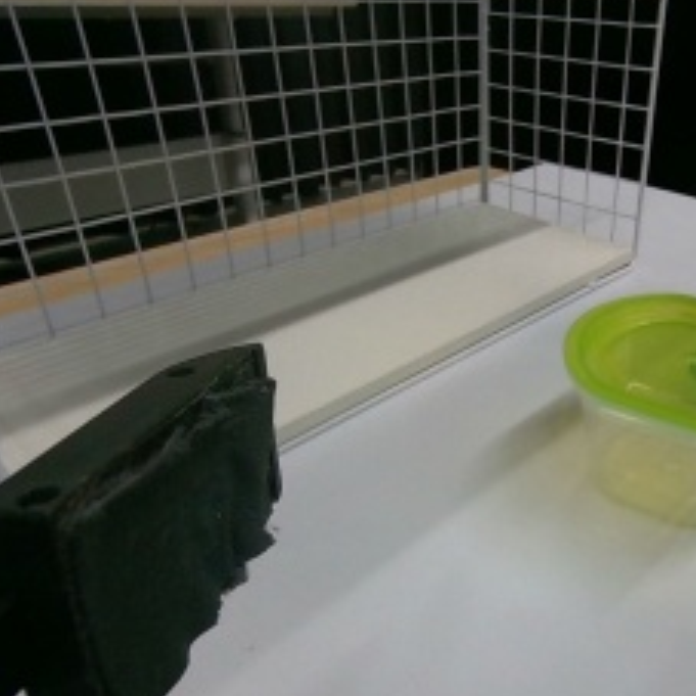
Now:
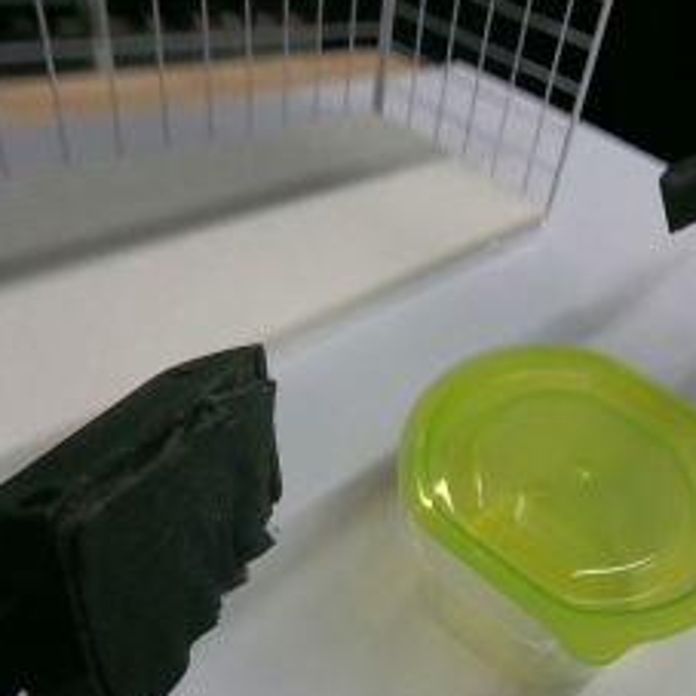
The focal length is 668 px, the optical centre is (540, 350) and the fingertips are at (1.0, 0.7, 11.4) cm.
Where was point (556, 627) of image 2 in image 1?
out of view
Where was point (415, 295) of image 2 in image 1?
[534, 323]
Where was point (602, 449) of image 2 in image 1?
out of view
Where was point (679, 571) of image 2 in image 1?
out of view
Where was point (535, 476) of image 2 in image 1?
[660, 366]
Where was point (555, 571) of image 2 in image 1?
[692, 413]
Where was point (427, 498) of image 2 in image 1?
[593, 383]
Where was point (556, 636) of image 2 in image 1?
out of view
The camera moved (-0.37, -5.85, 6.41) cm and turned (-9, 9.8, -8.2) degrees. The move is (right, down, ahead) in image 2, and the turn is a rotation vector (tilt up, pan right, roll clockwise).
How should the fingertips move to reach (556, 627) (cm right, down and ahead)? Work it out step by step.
In image 1: out of view, so can't triangulate
Depth by eye ≈ 15.0 cm
Right of the camera = (x − centre x) × depth ÷ focal length = (556 − 540) × 15.0 ÷ 668 = 0.4 cm
Down from the camera = (y − centre y) × depth ÷ focal length = (627 − 350) × 15.0 ÷ 668 = 6.2 cm
From the fingertips = (right, down, depth) − fingertips = (0.4, 6.2, 15.0) − (1.0, 0.7, 11.4) = (-0.6, 5.5, 3.6) cm
Between the fingers? no
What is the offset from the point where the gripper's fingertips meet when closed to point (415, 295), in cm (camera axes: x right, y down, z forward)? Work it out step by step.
In image 1: (534, 323)
Lens distortion: small
Corrected for the turn = (534, 323) rotated by (9, -9.8, 8.2) degrees = (429, 206)
Shift in y = 206 − 295 = -89 px
Pixels from centre = 206 − 350 = -144 px
Depth = (focal length × move down − pixels from centre × move ahead) ÷ shift = (668 × (-5.85) − (-144) × 6.41) ÷ (-89) = (-3907.8 − (-923.04)) ÷ (-89) = -2984.76 ÷ (-89) = 33.5 cm
Right of the camera = (x − centre x) × depth ÷ focal length = (415 − 540) × 33.5 ÷ 668 = -6.3 cm
Down from the camera = (y − centre y) × depth ÷ focal length = (295 − 350) × 33.5 ÷ 668 = -2.8 cm
From the fingertips = (right, down, depth) − fingertips = (-6.3, -2.8, 33.5) − (1.0, 0.7, 11.4) = (-7.3, -3.5, 22.1) cm
Between the fingers? no
